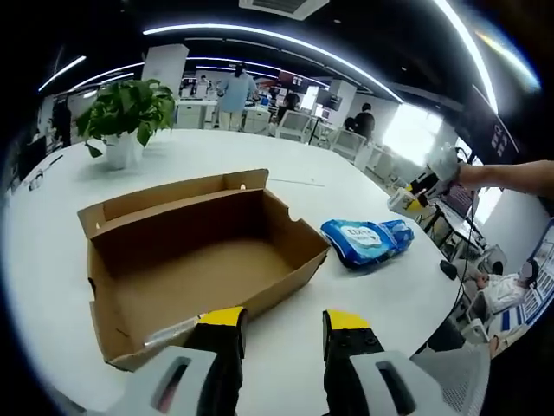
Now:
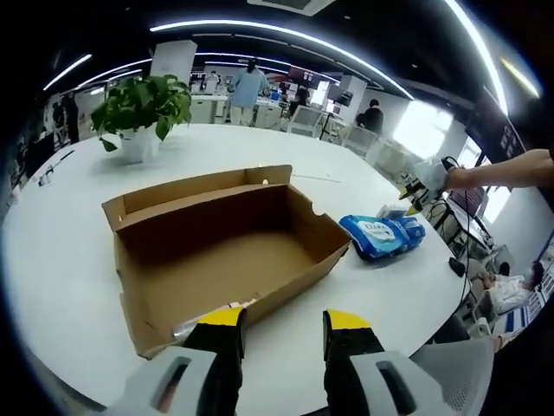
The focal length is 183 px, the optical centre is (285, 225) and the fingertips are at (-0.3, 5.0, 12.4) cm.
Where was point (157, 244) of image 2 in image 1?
[131, 252]
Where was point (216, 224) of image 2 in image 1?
[190, 230]
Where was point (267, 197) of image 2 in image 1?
[242, 202]
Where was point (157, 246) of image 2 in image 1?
[131, 254]
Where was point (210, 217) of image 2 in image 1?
[184, 224]
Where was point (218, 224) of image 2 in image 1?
[192, 231]
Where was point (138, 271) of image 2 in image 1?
[112, 279]
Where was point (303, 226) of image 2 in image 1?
[279, 232]
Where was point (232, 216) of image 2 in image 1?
[206, 222]
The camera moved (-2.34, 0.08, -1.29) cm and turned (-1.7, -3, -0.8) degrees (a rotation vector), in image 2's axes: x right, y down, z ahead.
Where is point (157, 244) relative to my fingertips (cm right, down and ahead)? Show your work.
Same point in image 1: (131, 252)
Lens distortion: too large to triangulate
Depth ≈ 21.0 cm
Right of the camera ≈ -18.0 cm
Down from the camera ≈ 2.7 cm
From the fingertips = (right, down, depth) − fingertips = (-18.0, 2.7, 21.0) − (-0.3, 5.0, 12.4) = (-17.7, -2.3, 8.6) cm
Between the fingers? no
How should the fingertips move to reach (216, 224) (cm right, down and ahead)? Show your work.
Same point in image 1: (190, 230)
Lens distortion: too large to triangulate
Depth ≈ 27.1 cm
Right of the camera ≈ -10.7 cm
Down from the camera ≈ -0.3 cm
From the fingertips = (right, down, depth) − fingertips = (-10.7, -0.3, 27.1) − (-0.3, 5.0, 12.4) = (-10.4, -5.3, 14.7) cm
Between the fingers? no
